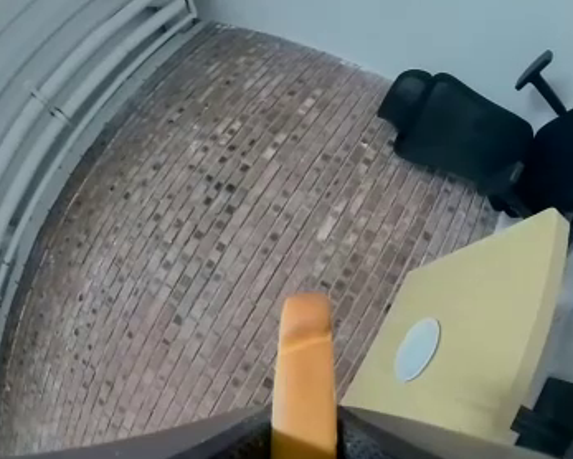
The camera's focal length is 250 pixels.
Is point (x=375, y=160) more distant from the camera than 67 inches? no
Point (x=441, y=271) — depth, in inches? Roughly 23.2 inches.
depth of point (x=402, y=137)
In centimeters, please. 112.6 centimeters or so.
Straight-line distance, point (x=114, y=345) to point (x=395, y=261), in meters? It comes to 1.394 meters.
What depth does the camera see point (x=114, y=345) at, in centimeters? I'd estimate 99.3 centimeters.
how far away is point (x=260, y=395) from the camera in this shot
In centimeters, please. 89.9 centimeters, roughly.
